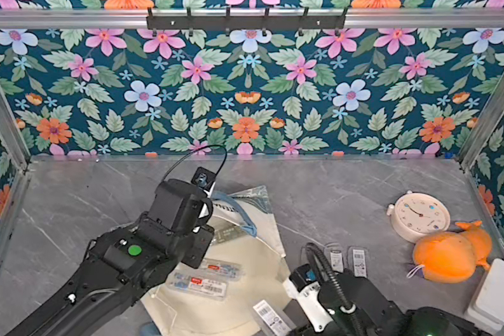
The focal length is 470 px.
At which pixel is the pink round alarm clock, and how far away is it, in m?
(412, 216), 1.081 m
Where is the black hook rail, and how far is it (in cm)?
(226, 23), 93.5 cm
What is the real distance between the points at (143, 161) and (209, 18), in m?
0.451
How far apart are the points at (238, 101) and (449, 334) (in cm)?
76.4
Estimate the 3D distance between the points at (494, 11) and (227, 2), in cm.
54.3
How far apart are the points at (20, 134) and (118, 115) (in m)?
0.276
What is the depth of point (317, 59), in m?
1.049
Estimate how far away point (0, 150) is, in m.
1.190
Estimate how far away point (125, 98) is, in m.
1.129
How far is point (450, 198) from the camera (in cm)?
115.0
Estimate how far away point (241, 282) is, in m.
1.001
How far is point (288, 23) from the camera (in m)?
0.939
